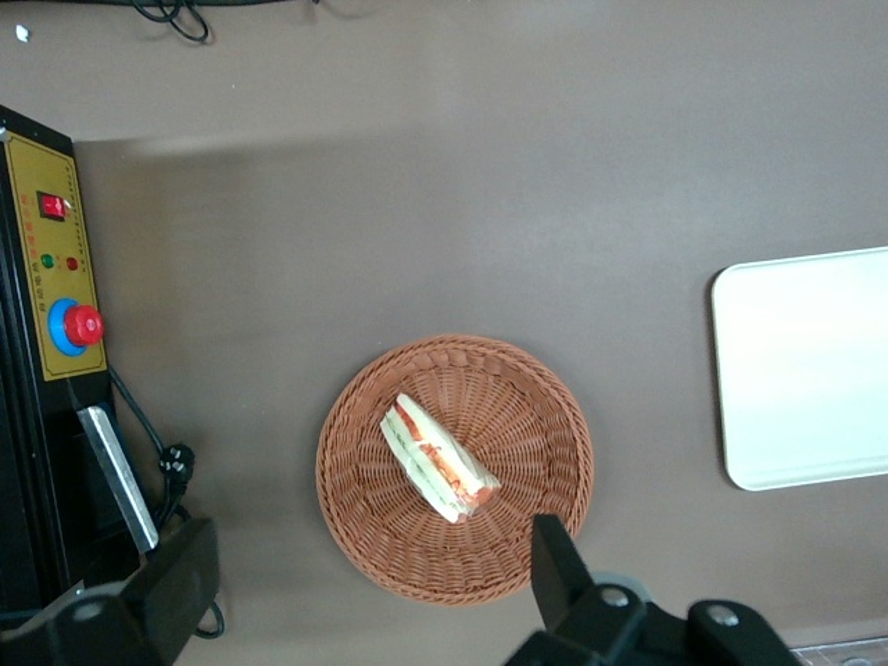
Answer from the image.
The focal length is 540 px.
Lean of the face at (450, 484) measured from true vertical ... 49°
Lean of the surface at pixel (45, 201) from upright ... 2°
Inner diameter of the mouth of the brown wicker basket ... 0.278 meters
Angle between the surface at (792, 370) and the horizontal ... 1°
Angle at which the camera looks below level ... 87°
